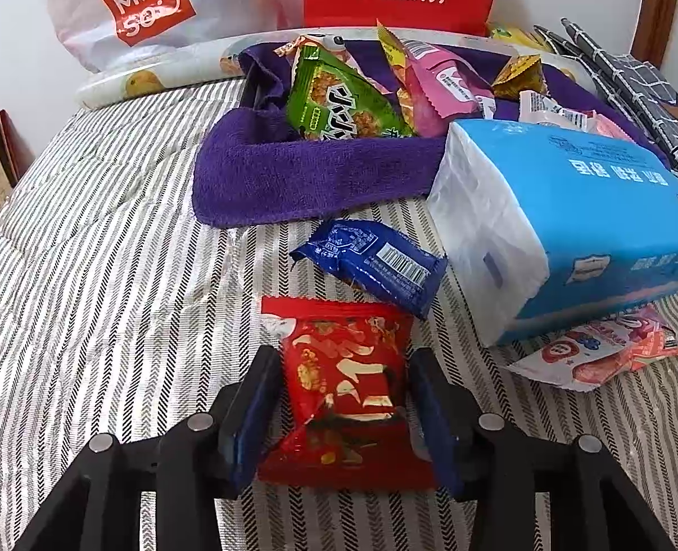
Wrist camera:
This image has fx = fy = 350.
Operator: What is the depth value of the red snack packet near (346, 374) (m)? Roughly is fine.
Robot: 0.10 m
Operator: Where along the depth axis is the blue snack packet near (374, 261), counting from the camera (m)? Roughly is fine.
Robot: 0.13 m
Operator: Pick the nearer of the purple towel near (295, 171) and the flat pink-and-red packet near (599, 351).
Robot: The flat pink-and-red packet
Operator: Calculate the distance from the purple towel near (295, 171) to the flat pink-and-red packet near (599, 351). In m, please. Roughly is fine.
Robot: 0.15 m
